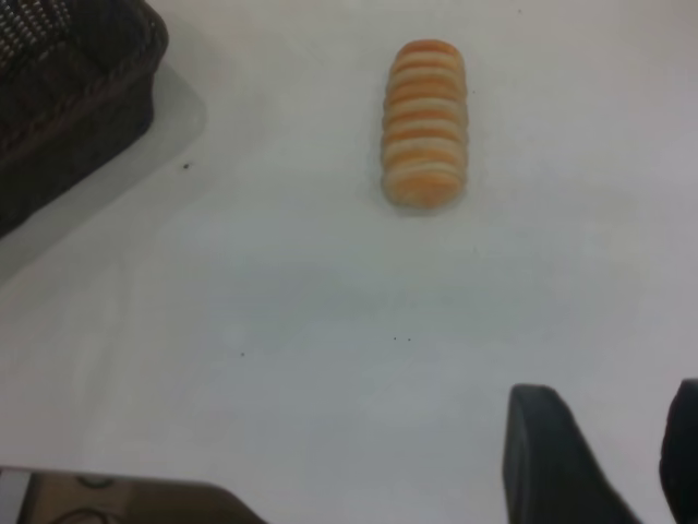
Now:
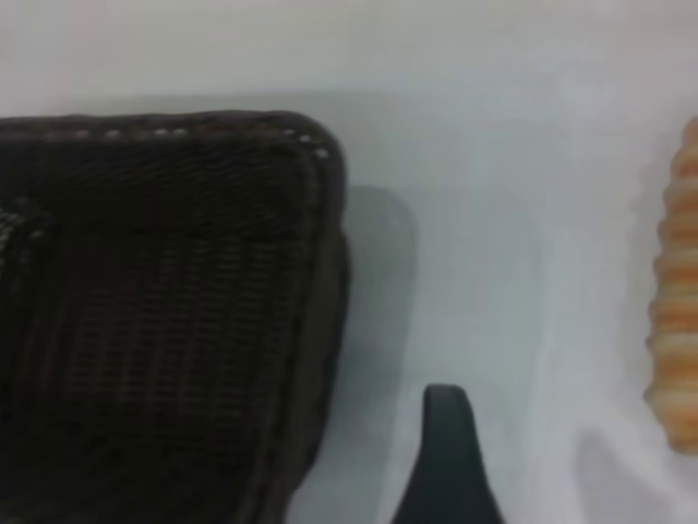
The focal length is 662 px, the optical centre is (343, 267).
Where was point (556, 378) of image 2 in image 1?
[338, 205]
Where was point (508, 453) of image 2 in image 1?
[312, 246]
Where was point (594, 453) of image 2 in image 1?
[360, 238]
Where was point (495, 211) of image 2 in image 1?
[300, 124]
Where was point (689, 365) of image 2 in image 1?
[402, 156]
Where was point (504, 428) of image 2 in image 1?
[309, 234]
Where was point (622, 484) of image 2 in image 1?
[375, 250]
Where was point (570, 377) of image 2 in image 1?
[346, 204]
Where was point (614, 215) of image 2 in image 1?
[367, 124]
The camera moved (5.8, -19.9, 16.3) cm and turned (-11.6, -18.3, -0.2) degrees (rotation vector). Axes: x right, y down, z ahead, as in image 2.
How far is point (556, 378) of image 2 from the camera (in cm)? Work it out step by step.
In image 1: (338, 205)
Lens distortion: small
Without the rotation = (338, 205) rotated by (11.6, 18.3, 0.2) degrees = (562, 57)
Disparity in y = 57 - 378 = -321 px
Pixels from centre = 57 - 267 = -210 px
Depth = (focal length · move down - pixels from centre · move ahead) / disparity = (662 · (-19.9) - (-210) · 16.3) / (-321) = (-13173.8 - (-3423)) / (-321) = -9750.8 / (-321) = 30.4 cm
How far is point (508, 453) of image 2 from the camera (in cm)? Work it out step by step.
In image 1: (312, 246)
Lens distortion: small
Without the rotation = (312, 246) rotated by (11.6, 18.3, 0.2) degrees = (531, 105)
Disparity in y = 105 - 453 = -348 px
Pixels from centre = 105 - 267 = -162 px
Depth = (focal length · move down - pixels from centre · move ahead) / disparity = (662 · (-19.9) - (-162) · 16.3) / (-348) = (-13173.8 - (-2640.6)) / (-348) = -10533.2 / (-348) = 30.3 cm
